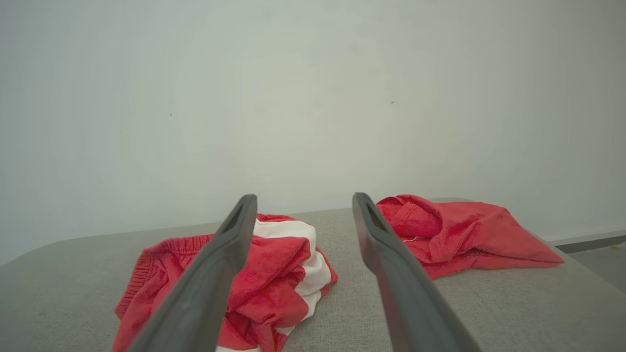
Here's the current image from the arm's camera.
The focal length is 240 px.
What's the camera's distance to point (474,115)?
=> 0.617 meters
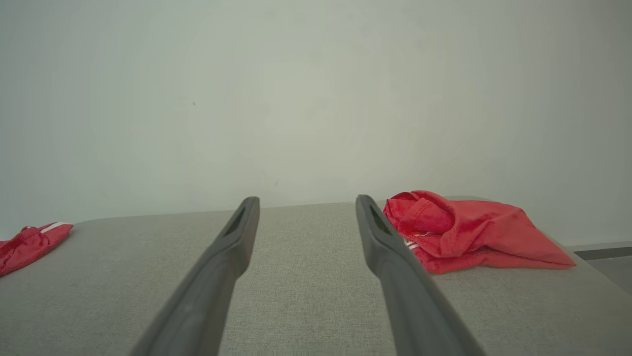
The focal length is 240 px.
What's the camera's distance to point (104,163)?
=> 0.718 meters
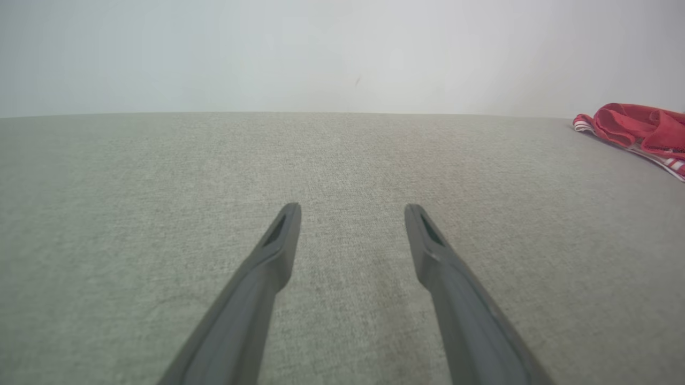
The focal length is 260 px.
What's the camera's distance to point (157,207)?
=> 0.136 meters
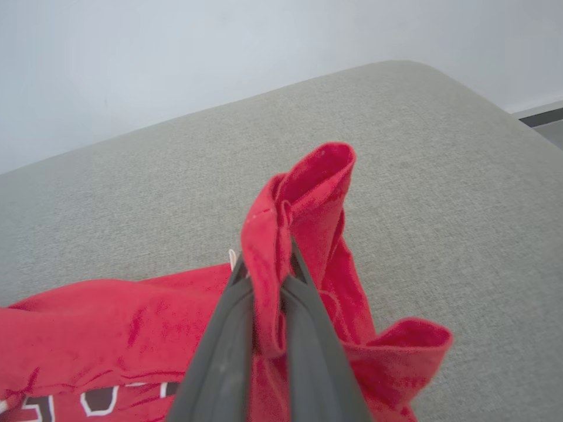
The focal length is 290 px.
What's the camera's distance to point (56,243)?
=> 0.247 meters
